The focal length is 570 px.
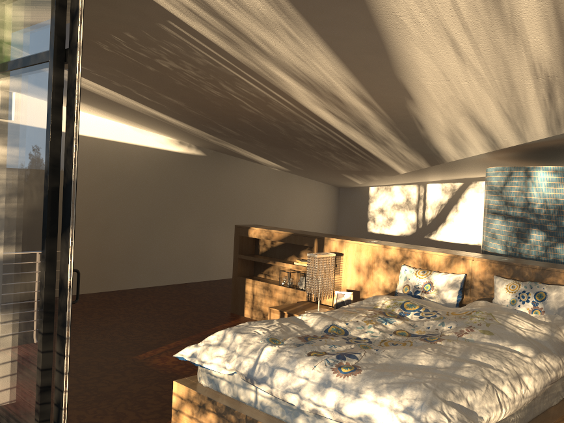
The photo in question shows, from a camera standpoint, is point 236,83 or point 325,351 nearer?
point 325,351

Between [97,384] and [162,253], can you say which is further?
[162,253]

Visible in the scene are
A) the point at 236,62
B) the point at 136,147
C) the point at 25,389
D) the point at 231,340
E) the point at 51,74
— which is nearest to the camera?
the point at 51,74

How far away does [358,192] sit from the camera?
9952 mm

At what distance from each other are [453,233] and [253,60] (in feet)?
18.5

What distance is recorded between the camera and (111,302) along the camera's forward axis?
678 cm

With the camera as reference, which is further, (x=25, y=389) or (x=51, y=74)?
(x=25, y=389)

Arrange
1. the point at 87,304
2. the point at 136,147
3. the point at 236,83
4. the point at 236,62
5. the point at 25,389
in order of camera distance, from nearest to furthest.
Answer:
the point at 25,389
the point at 236,62
the point at 236,83
the point at 87,304
the point at 136,147

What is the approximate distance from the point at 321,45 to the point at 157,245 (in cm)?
503

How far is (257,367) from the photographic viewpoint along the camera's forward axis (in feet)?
9.88

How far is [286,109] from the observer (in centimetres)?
510

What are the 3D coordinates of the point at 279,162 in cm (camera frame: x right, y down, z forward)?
(-3, -71, 838)

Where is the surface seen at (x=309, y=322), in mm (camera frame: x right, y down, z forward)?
(179, 706, 3672)

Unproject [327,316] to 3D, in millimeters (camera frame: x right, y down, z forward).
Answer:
(296, 680, 3726)

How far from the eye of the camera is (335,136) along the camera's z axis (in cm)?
590

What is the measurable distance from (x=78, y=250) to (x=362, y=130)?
3.81m

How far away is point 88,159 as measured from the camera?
23.3ft

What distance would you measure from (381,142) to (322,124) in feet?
2.40

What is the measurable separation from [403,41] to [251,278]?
378 cm

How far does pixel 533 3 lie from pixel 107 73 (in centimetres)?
363

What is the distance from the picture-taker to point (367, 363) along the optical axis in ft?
9.40

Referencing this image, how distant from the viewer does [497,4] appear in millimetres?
2449

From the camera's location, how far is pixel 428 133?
16.5 ft
